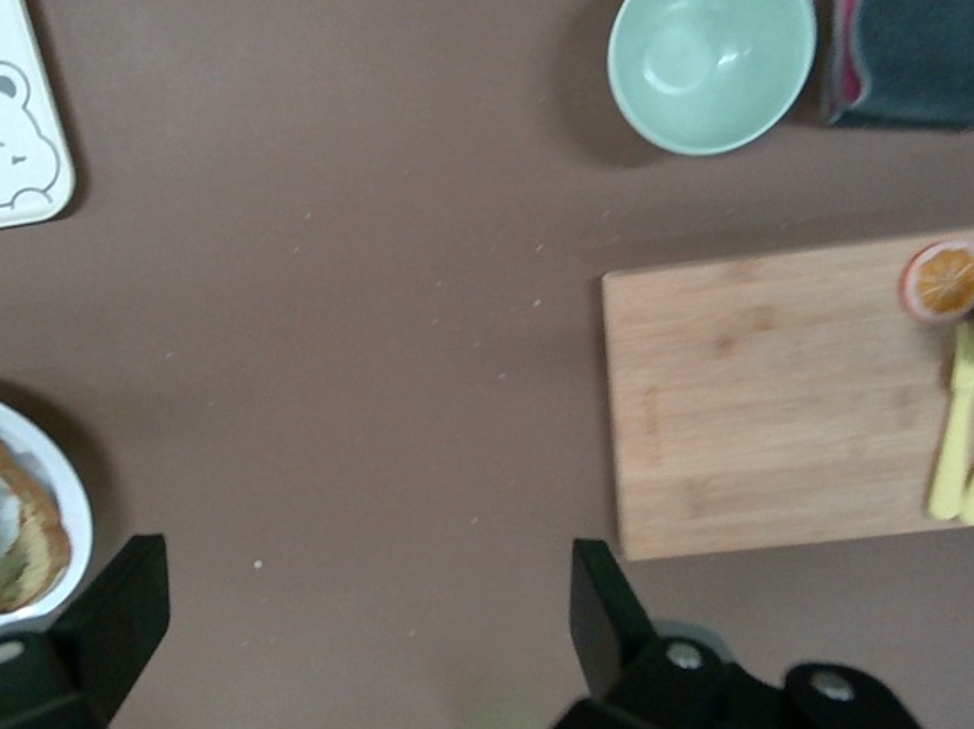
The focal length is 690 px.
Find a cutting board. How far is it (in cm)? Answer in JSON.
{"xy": [781, 392], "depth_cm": 50.3}
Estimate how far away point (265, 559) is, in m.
0.58
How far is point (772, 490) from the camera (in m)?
0.53
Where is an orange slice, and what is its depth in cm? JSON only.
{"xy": [942, 277], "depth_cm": 47.0}
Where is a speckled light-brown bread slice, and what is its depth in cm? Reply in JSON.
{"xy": [39, 550], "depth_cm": 54.2}
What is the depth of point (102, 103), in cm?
48.2
